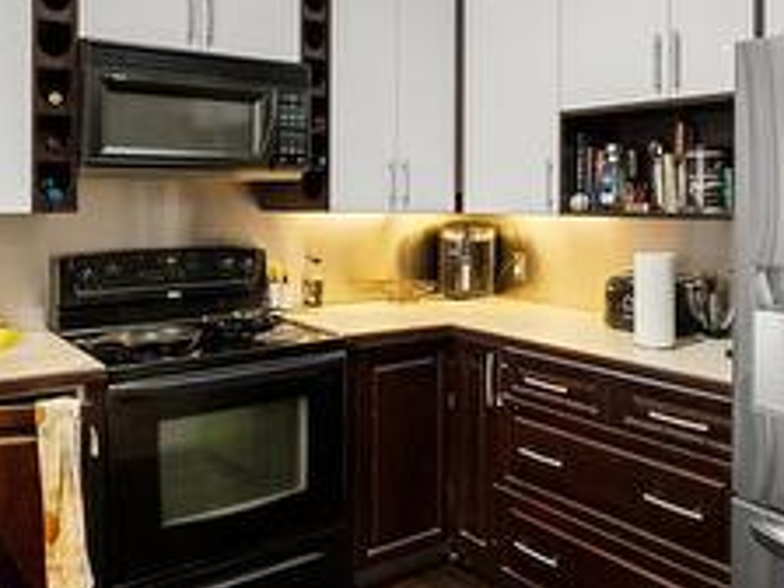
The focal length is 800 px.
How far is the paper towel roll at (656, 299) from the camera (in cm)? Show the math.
Edges: (653, 251), (654, 350)
True size ≈ 30.2 cm
Size in pixels = sqrt((654 - 653)^2 + (350 - 251)^2) = 99 px
Distance from the camera = focal length * true size / size in pixels = 800 * 30.2 / 99 = 244.0 cm
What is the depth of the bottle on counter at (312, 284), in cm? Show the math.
Edges: (312, 255), (312, 308)
True size ≈ 21.5 cm
Size in pixels = 308 - 255 = 53 px
Distance from the camera = focal length * true size / size in pixels = 800 * 21.5 / 53 = 324.5 cm
